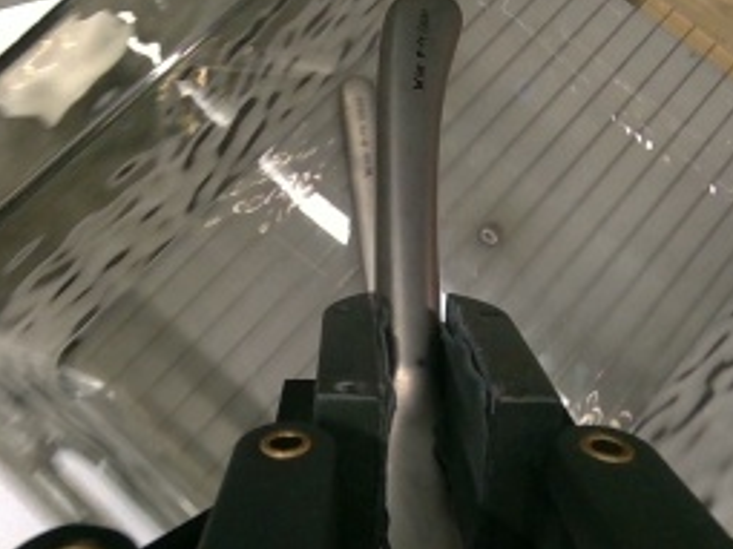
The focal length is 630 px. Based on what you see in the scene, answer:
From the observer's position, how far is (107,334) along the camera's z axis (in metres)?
0.19

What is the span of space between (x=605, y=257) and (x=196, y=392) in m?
0.14

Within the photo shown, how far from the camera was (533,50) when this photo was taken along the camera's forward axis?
0.756 ft

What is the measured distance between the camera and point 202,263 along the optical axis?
20.0cm

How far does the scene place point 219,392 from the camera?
0.628 feet

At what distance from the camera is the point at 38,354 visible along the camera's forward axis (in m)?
0.19

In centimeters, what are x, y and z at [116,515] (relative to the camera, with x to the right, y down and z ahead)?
(-7.4, 7.2, 17.9)

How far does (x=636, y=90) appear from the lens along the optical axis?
9.06 inches

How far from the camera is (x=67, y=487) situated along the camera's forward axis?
0.18 metres

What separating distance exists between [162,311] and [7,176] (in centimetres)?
6.2

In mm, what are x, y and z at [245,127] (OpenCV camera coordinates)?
(-36, -44, 188)

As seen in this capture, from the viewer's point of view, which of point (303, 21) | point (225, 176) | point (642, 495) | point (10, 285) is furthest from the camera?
point (225, 176)

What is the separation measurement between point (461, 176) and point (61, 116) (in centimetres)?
12.4

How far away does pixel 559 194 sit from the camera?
217 millimetres

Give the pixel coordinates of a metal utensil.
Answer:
(415,171)

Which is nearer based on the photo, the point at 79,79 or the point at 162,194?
the point at 79,79

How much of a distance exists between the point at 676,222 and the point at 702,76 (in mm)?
59

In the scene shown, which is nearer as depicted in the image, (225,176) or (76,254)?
(76,254)
